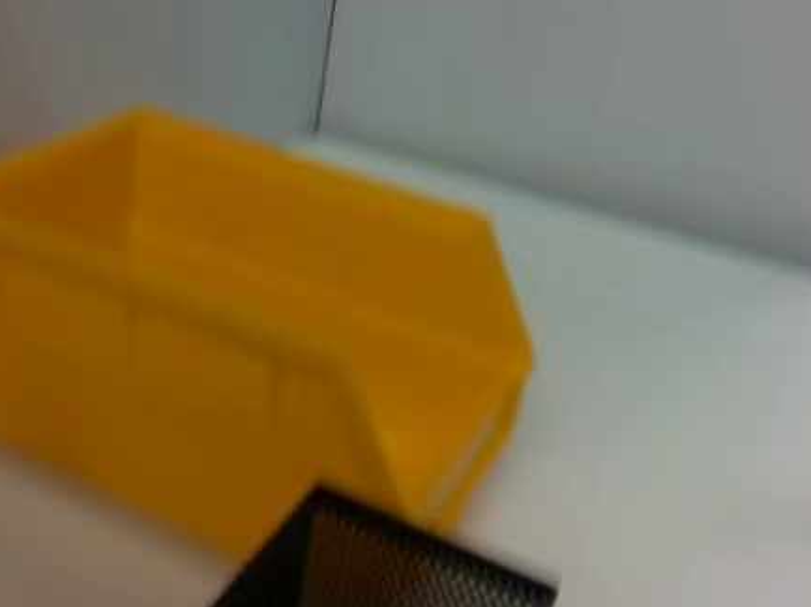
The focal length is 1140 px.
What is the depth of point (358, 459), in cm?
38.6
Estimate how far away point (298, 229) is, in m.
0.52
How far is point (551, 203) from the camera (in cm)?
81.4
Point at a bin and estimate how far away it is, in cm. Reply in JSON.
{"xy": [220, 323], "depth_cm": 39.3}
